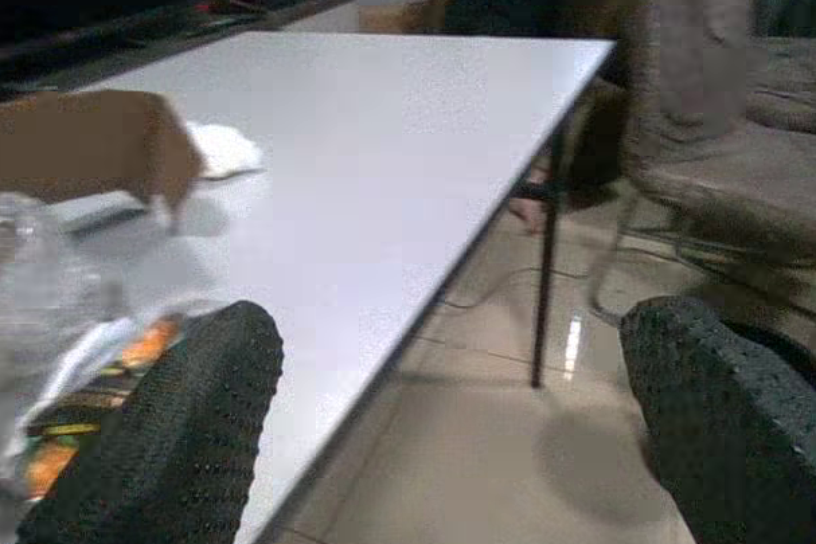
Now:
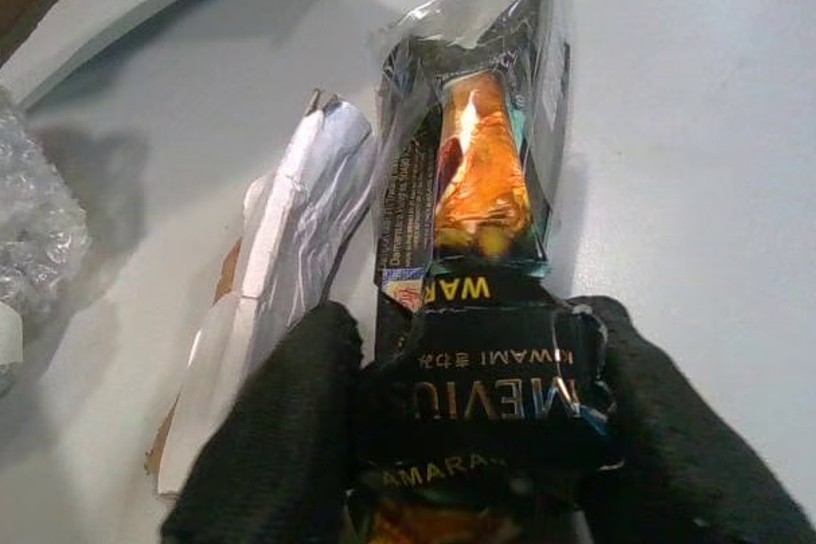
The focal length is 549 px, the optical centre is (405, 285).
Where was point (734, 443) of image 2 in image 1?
on the gripper
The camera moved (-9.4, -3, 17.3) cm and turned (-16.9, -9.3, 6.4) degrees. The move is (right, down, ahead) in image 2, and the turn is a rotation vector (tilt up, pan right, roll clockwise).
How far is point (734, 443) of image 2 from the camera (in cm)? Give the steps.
Same point in image 1: it moves with the camera, so can't triangulate
Depth: about 6.4 cm
